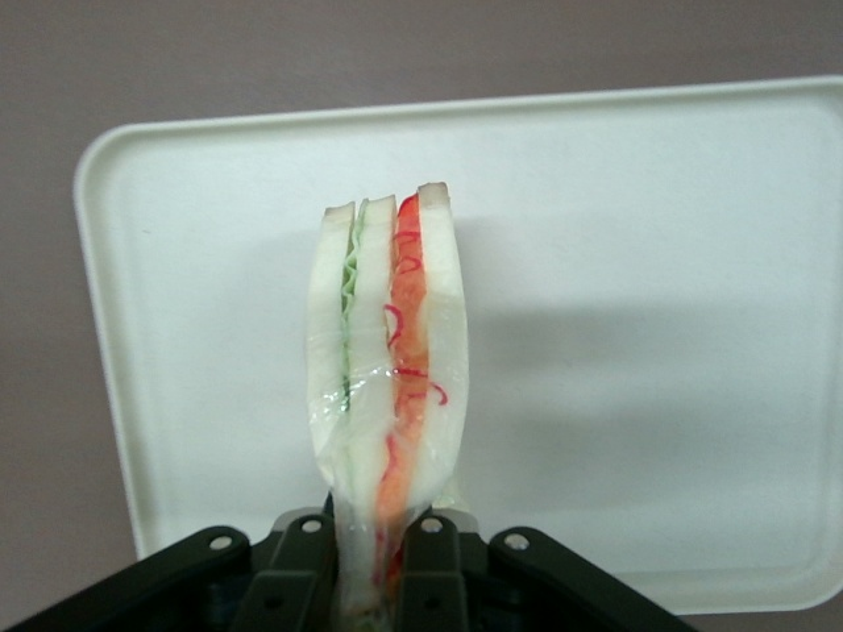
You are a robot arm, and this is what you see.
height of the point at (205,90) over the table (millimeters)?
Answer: 0
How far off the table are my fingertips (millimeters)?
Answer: 101
